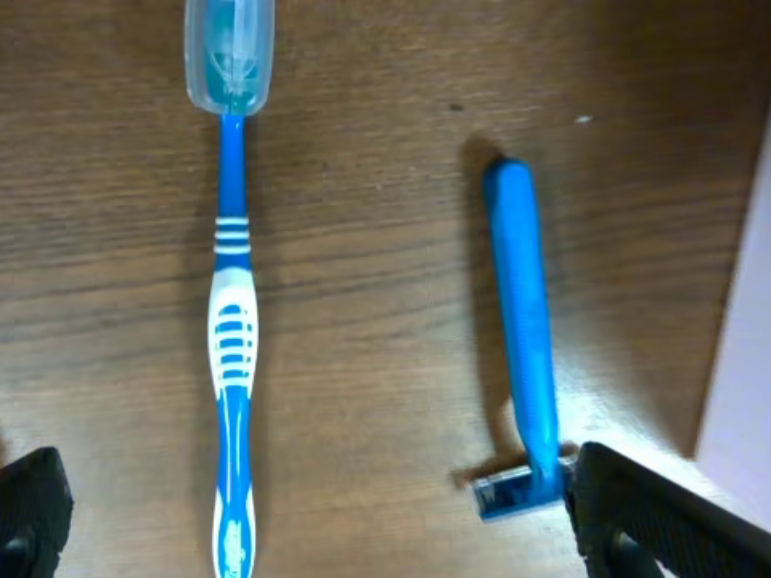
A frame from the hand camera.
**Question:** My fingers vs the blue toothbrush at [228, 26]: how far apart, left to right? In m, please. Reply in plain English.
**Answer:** Should be 0.019 m left.

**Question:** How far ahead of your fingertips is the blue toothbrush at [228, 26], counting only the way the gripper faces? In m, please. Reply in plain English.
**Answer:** Around 0.049 m forward.

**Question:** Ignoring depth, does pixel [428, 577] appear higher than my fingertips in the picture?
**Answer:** No.

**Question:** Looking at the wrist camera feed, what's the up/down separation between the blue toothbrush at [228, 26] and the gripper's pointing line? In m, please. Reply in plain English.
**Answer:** Just 0.074 m up.

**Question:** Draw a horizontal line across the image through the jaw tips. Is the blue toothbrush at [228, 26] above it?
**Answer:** Yes.

